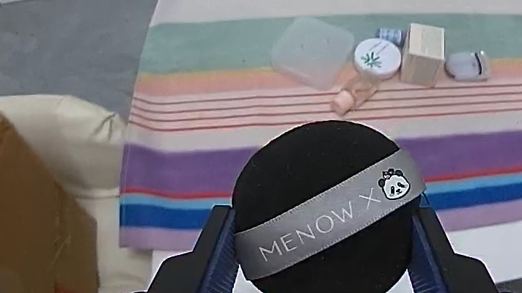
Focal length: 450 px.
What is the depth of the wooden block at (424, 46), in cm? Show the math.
True size ≈ 7.1 cm
Edge pixels: (419, 85), (428, 25)
Apparent size = √((428 − 419)² + (85 − 25)²) = 61 px
Depth = focal length × true size / apparent size = 450 × 7.1 / 61 = 52.4 cm
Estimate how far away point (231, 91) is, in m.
0.51
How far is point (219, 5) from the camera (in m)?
0.59
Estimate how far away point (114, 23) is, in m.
1.19
